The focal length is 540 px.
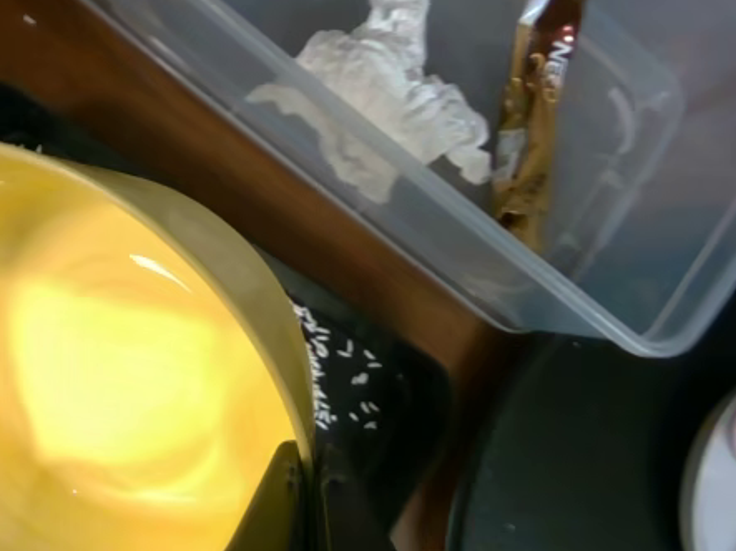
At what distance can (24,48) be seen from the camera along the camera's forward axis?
0.860 feet

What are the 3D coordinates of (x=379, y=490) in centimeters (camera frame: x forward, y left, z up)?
(27.1, -0.5, -10.8)

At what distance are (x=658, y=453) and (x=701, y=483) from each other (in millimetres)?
24

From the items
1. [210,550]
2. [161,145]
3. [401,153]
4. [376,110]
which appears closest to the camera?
[210,550]

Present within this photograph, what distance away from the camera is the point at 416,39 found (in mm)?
267

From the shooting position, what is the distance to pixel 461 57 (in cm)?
31.4

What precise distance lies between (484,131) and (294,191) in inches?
4.04

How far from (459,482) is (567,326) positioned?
105 mm

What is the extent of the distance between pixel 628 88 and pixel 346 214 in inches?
7.45

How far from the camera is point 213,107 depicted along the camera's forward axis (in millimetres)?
279

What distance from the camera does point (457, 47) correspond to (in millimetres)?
314

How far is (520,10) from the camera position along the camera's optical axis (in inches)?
12.76

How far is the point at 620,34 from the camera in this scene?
1.066 ft

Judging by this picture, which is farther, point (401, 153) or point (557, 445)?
point (557, 445)

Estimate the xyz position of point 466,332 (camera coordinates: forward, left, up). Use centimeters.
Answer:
(30.3, -5.3, -3.2)

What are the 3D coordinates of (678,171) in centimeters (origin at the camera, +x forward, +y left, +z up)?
(30.2, -16.4, 5.5)

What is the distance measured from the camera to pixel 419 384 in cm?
28.7

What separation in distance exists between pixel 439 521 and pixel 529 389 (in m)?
0.086

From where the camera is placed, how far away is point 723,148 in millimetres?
277

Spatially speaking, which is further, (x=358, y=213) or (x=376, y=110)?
(x=358, y=213)

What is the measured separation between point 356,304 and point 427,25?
164 mm

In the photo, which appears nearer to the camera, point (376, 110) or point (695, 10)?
point (376, 110)

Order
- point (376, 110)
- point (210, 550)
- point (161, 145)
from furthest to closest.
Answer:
point (161, 145) > point (376, 110) > point (210, 550)
